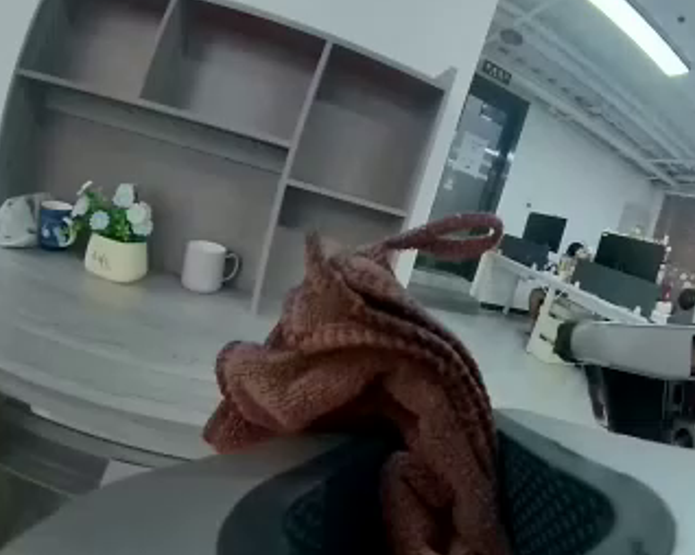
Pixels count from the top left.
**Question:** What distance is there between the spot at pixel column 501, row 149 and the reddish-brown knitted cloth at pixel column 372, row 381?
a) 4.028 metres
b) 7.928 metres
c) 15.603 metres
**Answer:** a) 4.028 metres

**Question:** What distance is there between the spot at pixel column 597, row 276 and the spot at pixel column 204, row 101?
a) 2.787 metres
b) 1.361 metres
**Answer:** a) 2.787 metres

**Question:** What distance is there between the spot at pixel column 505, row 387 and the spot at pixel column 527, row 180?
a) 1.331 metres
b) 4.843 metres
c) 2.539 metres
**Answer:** c) 2.539 metres

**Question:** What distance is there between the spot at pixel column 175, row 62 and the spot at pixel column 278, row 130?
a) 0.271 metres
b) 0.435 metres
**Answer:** a) 0.271 metres

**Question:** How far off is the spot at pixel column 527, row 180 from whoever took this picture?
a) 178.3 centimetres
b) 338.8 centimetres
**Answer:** b) 338.8 centimetres

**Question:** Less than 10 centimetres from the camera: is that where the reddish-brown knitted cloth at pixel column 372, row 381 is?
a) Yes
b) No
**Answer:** a) Yes

